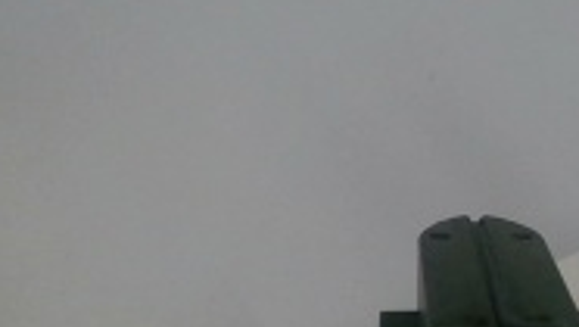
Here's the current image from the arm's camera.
Q: camera to point (91, 26) distance pls
Answer in m. Number only.
A: 0.24
Q: Depth estimate for point (309, 7), please. Answer in m. Number only.
A: 0.24
Q: Point (315, 104) — depth (m)? Number only.
A: 0.21
Q: Could you check which is nearer to the camera, point (259, 203) or point (154, 20)?
A: point (259, 203)
Q: Which one is more distant from the lens: point (471, 260) or point (558, 175)?
A: point (558, 175)
